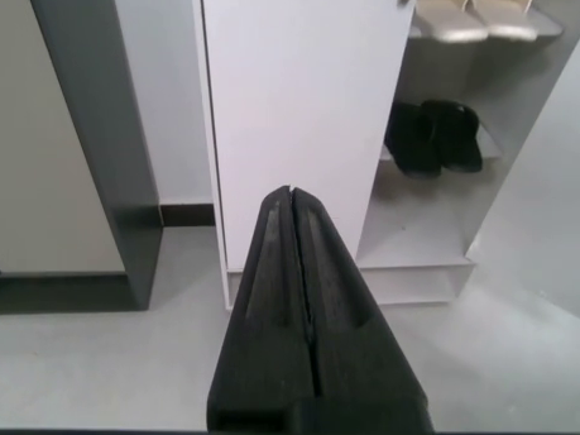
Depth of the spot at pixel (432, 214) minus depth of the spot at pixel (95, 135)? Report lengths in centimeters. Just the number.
31
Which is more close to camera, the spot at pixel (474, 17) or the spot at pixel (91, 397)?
spot at pixel (474, 17)
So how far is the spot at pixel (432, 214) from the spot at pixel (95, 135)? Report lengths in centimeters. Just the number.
67
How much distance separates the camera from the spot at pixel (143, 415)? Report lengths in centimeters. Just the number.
73
